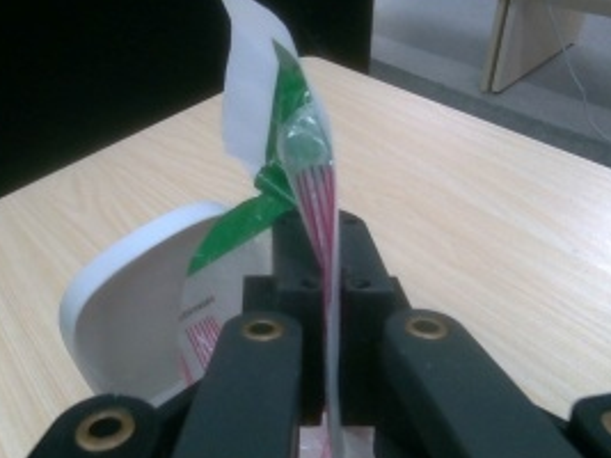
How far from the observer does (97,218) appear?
42.5cm

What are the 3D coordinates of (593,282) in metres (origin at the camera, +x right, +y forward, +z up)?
(0.195, 0.354, -0.036)

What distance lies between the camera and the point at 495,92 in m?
1.683

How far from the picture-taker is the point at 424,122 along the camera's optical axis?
0.505 m

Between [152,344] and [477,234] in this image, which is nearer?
[152,344]

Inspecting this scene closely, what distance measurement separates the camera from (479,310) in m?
0.341

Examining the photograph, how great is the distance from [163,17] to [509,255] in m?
0.950

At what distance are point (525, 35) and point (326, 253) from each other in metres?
1.785

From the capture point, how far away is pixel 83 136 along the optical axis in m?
1.037

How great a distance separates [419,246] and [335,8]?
107.1cm

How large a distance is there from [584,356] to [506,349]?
0.144 feet

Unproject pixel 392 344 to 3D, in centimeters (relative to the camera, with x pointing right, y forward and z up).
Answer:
(1.2, 6.9, -1.6)

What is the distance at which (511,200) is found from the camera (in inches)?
16.38

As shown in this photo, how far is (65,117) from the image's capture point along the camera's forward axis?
3.271 ft

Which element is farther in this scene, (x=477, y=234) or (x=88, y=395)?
(x=477, y=234)

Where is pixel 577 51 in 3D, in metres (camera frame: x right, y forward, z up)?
(0.984, 1.856, 0.646)

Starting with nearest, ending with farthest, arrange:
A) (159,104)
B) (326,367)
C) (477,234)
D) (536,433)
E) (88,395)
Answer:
(536,433)
(326,367)
(88,395)
(477,234)
(159,104)

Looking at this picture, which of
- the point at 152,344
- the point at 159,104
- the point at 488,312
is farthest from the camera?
the point at 159,104

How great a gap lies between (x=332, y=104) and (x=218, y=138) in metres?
0.131

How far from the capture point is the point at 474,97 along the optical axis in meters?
1.680

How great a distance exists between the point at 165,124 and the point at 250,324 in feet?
1.633

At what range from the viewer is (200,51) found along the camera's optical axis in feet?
3.753

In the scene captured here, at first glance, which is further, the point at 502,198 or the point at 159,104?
the point at 159,104
